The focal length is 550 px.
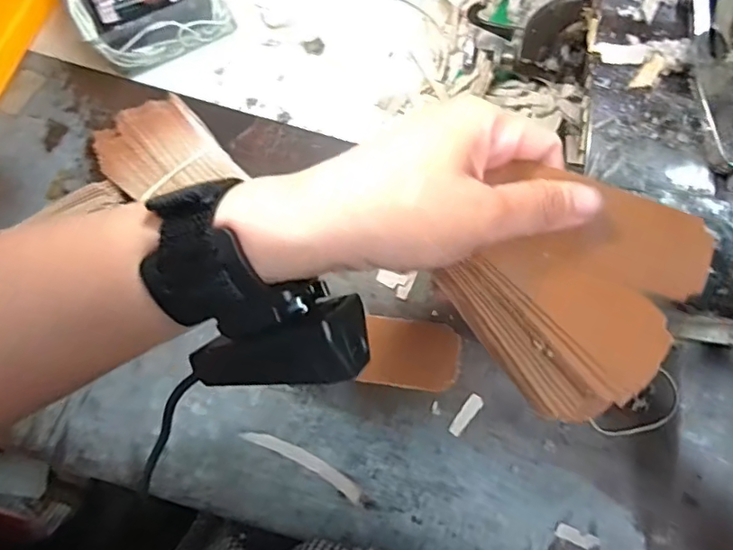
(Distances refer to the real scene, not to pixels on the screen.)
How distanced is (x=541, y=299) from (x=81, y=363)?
0.584ft

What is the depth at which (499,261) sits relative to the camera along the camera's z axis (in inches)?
8.24

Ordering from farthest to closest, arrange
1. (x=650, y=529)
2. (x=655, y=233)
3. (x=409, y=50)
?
1. (x=409, y=50)
2. (x=650, y=529)
3. (x=655, y=233)

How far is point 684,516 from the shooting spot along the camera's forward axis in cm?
34.2

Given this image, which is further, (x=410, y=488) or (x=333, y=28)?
(x=333, y=28)

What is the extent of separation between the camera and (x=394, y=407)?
372 mm

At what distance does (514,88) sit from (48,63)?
1.122ft

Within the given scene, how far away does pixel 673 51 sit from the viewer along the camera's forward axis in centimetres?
23.8

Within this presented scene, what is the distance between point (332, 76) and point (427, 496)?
29.8 cm

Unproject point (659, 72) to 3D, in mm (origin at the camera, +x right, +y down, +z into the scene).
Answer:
(143, -98, 243)

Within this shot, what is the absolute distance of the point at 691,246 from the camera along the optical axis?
0.729 ft

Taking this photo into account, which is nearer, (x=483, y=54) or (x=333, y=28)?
(x=483, y=54)

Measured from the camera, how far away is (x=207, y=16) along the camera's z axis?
0.401 meters

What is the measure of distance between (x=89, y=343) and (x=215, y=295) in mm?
55

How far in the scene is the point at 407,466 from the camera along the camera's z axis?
36.8 cm

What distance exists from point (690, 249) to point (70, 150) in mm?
405

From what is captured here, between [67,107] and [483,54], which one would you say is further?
[67,107]

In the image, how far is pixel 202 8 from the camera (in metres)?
0.395

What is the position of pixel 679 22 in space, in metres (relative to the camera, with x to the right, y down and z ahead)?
(0.154, -0.124, 0.241)

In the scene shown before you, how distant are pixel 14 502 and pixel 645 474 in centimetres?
93.3

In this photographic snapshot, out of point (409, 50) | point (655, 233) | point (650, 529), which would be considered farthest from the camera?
point (409, 50)

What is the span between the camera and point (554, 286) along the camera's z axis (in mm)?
212

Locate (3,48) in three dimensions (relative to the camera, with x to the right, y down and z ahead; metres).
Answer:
(-0.255, -0.164, 0.414)
